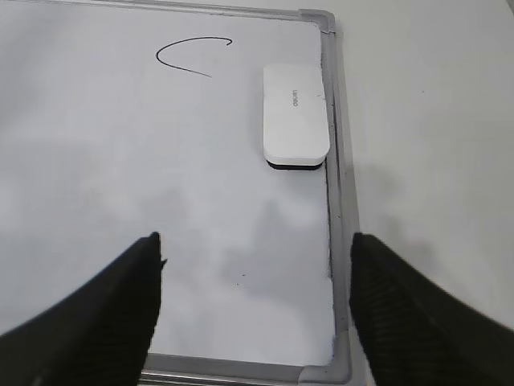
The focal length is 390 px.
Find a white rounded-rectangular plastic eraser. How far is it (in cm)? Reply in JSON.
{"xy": [297, 140], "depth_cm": 36.0}
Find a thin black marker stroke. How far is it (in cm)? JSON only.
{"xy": [211, 38], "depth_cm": 48.9}
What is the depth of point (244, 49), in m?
0.479
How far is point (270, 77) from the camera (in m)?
0.407
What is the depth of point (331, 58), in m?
0.477
